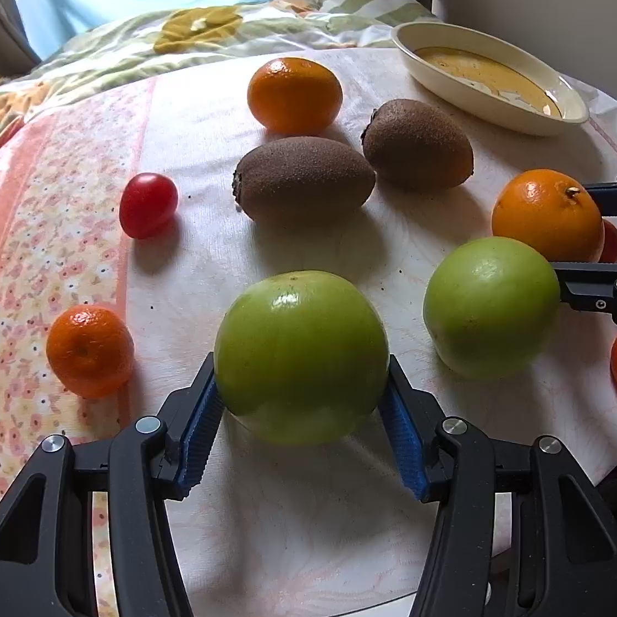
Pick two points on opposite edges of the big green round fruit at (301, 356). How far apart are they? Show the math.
True size ≈ 4.5 cm
Opposite edges: (301, 271), (301, 444)
Size in pixels = 444 − 271 = 173 px
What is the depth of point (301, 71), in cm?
16.8
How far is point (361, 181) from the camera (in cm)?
14.5
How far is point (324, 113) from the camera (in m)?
0.18
